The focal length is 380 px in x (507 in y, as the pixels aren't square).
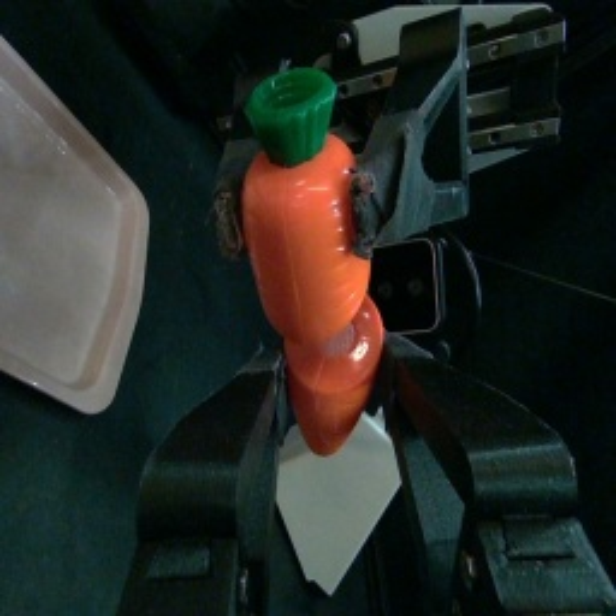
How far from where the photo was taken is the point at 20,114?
0.238 metres

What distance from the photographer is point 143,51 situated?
40.5cm

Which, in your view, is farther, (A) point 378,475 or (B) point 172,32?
(B) point 172,32

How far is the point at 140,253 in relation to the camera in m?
0.284

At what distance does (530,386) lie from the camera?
1.598 feet

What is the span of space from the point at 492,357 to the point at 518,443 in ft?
1.640

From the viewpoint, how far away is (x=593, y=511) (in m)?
0.409

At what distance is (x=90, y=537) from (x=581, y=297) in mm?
575

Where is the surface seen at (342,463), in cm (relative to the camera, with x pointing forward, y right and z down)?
(32.3, 3.0, 9.9)

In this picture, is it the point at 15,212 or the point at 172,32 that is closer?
the point at 15,212

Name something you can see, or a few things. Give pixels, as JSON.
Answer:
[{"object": "carrot", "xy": [314, 253]}]

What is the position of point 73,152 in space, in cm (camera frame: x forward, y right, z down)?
(26.6, -16.6, -8.3)

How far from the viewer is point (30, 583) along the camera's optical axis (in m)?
0.163

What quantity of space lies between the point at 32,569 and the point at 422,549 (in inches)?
6.66

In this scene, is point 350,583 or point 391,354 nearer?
point 391,354

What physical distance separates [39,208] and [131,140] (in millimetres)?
128

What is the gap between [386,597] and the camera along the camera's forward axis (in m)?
0.479

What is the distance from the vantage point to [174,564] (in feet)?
0.230
